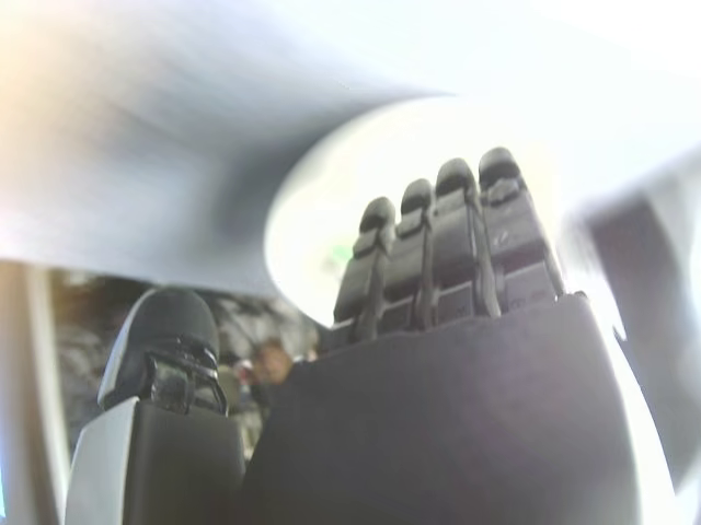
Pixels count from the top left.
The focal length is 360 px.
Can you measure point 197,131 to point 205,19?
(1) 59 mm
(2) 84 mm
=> 1
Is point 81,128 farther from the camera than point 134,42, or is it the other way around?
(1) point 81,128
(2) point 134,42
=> 1
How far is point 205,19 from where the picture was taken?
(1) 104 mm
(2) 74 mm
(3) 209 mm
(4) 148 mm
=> 1
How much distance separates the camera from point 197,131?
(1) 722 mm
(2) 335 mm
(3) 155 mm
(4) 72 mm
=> 3
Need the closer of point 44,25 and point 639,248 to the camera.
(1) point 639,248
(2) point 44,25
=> 2
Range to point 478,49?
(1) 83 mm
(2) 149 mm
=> 2
